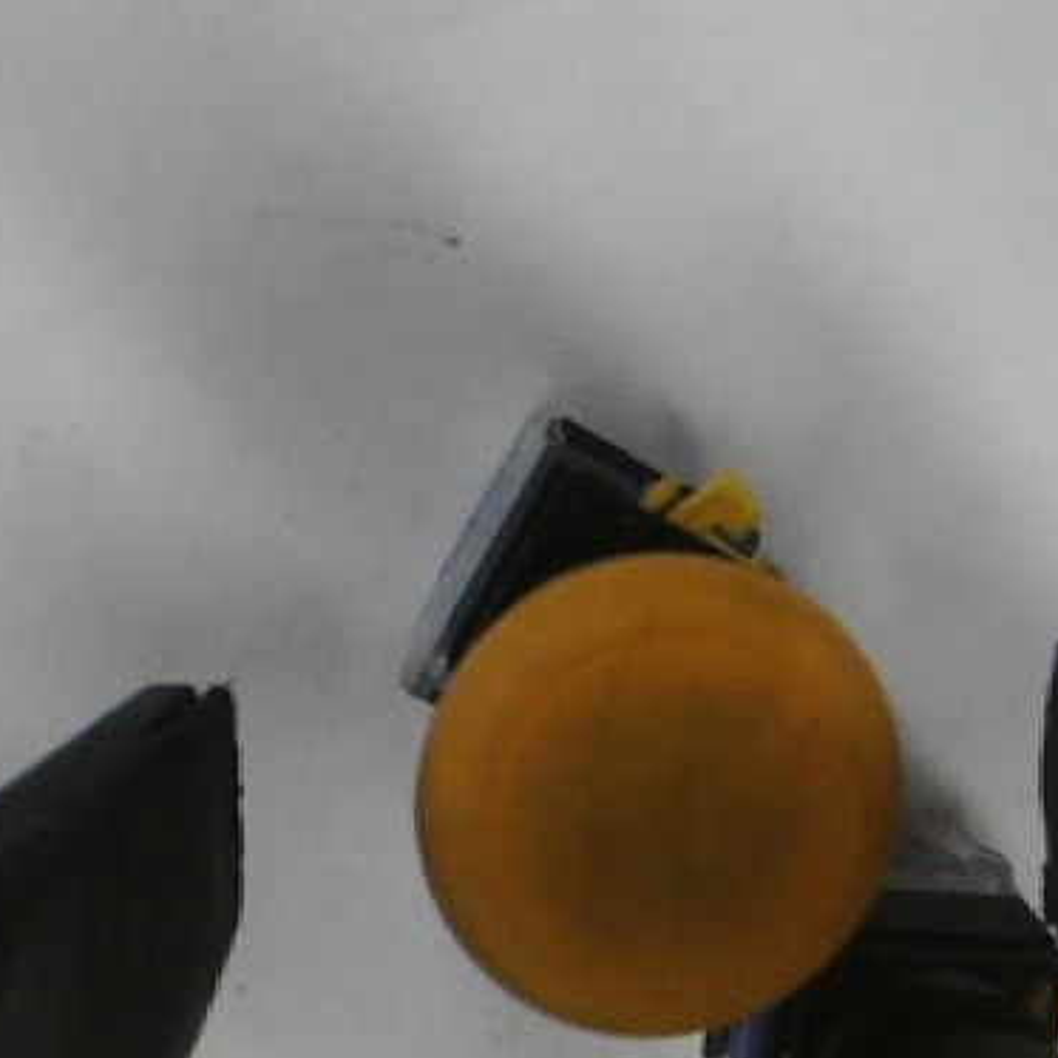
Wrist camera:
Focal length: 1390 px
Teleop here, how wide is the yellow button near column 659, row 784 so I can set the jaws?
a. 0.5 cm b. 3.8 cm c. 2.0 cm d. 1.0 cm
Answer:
b.
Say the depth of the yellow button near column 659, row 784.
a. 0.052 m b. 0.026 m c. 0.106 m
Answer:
c.
